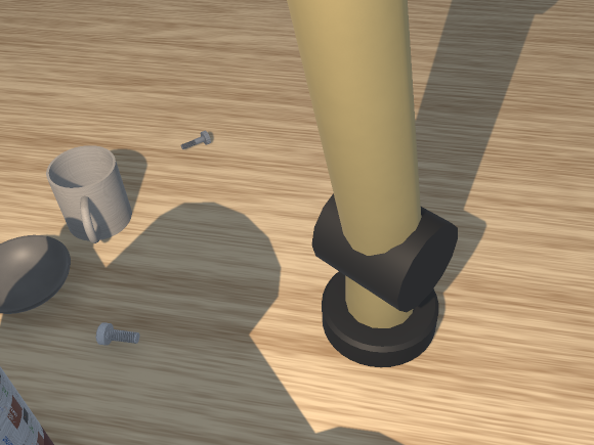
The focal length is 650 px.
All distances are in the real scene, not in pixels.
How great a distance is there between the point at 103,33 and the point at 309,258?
2.119 ft

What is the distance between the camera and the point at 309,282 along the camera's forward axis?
729mm

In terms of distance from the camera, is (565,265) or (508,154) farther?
(508,154)

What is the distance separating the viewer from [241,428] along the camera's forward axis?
60.9 cm

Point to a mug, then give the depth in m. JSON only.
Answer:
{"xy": [92, 197], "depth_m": 0.745}

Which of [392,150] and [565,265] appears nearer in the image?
[392,150]

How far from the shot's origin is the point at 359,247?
55.6 centimetres

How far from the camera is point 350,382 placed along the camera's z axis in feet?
2.093

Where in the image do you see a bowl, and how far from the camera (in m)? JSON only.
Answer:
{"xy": [23, 273], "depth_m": 0.754}

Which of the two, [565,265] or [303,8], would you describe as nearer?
[303,8]

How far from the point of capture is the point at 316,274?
737 mm

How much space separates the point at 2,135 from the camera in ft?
3.115

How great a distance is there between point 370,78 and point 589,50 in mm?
798

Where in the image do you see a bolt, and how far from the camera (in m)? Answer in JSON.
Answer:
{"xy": [115, 335], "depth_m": 0.672}

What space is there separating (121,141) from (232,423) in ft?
1.562

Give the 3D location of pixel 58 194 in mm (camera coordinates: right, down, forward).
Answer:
(-271, -31, 746)

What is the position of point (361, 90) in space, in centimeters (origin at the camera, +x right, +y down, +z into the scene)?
(3.9, -8.1, 40.0)

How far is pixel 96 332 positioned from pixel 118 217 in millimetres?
168

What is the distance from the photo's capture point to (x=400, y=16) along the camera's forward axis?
37.7cm

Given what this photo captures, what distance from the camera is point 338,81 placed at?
397 mm
